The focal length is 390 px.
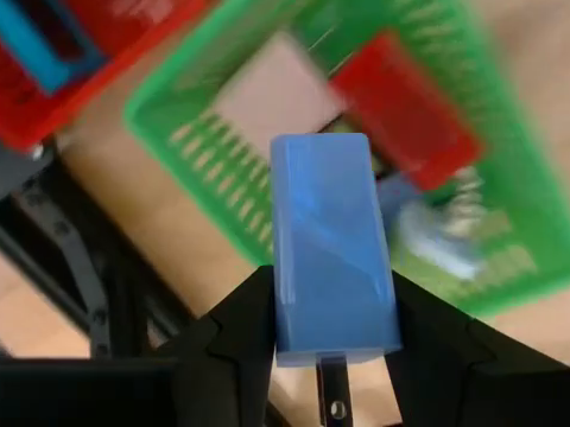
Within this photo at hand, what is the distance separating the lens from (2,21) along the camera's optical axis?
0.156 metres

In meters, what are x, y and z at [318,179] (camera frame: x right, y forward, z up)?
(0.008, 0.092, 0.008)

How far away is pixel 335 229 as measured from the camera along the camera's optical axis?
0.287ft

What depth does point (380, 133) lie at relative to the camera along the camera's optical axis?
0.139 m

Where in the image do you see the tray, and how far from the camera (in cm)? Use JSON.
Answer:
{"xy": [499, 154], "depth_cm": 14.2}

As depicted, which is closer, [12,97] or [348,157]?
[348,157]

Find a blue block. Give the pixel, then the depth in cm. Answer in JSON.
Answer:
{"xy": [328, 242], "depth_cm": 8.7}

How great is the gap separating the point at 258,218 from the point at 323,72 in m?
0.069

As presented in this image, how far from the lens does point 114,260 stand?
9.09 inches

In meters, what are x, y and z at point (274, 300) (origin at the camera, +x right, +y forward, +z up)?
(-0.002, 0.087, -0.020)

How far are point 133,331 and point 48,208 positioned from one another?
0.277ft

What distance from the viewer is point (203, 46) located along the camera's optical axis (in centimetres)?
13.0

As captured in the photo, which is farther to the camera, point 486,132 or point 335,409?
point 486,132

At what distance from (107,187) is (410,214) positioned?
0.576ft

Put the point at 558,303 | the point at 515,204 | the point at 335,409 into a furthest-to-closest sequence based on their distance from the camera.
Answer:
the point at 558,303
the point at 515,204
the point at 335,409

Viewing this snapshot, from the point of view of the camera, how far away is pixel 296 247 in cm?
8.7

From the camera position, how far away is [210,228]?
0.231 metres

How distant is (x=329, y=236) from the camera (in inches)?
3.43
